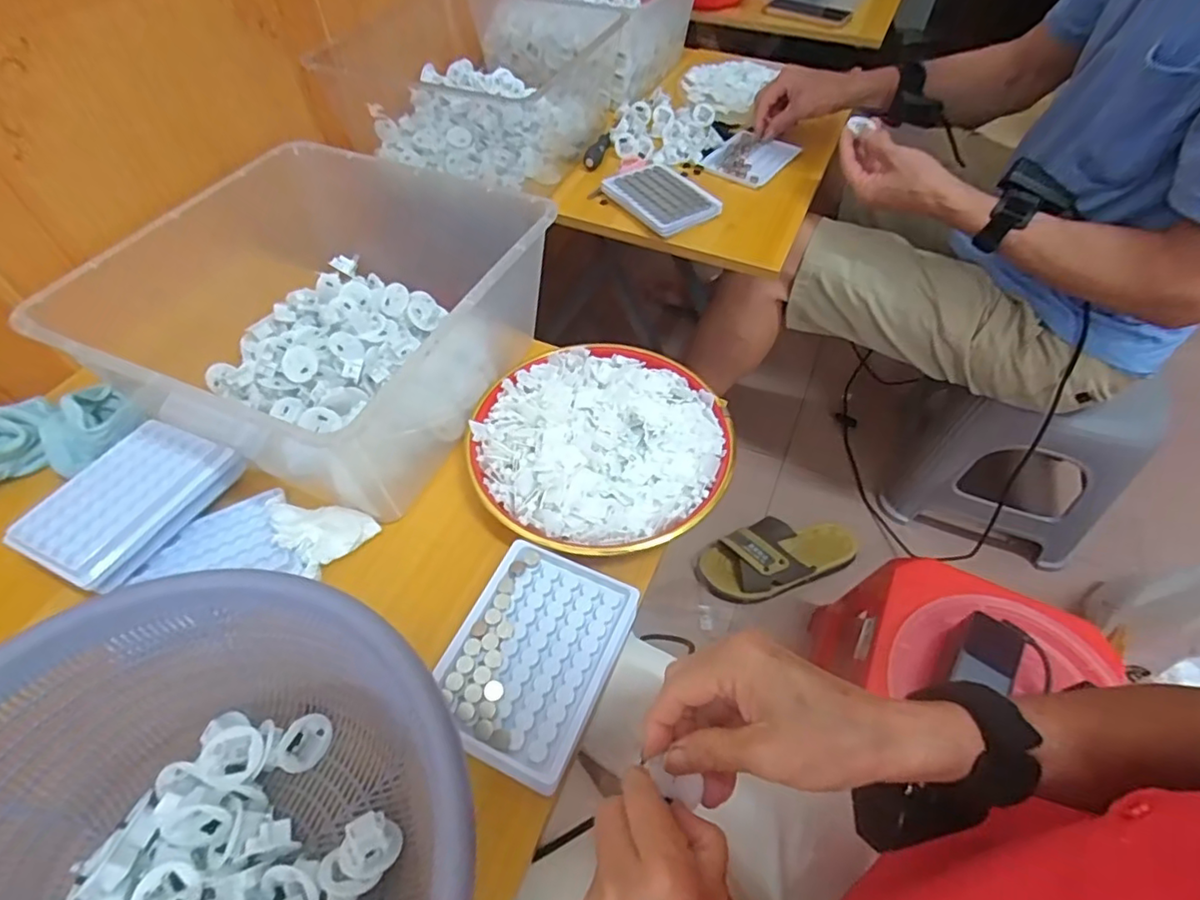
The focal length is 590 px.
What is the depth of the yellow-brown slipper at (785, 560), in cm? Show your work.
Opposite edges: (702, 584), (842, 527)
Physical span across the line of sight ≈ 24.7 cm
Span in the image = √((842 - 702)² + (584 - 527)²) = 151 px
Distance = focal length · physical span / span in the image = 590 · 24.7 / 151 = 96.5 cm
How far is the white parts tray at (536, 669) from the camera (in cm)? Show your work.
Opposite edges: (575, 562), (480, 761)
Physical span across the line of sight ≈ 14.2 cm
Span in the image = √((575 - 480)² + (761 - 562)²) = 221 px
Distance = focal length · physical span / span in the image = 590 · 14.2 / 221 = 37.9 cm
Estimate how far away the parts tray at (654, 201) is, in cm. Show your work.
Opposite edges: (600, 186), (721, 210)
Physical span across the line of sight ≈ 15.5 cm
Span in the image = √((721 - 600)² + (210 - 186)²) = 123 px
Distance = focal length · physical span / span in the image = 590 · 15.5 / 123 = 74.3 cm
